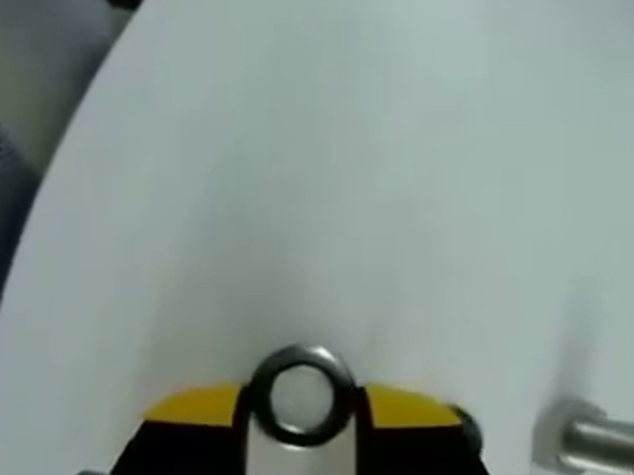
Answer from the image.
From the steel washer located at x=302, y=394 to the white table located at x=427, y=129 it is 0.11 meters.
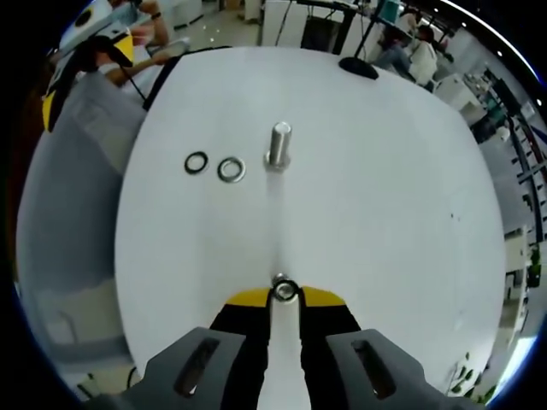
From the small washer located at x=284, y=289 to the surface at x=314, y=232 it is 0.10 meters.
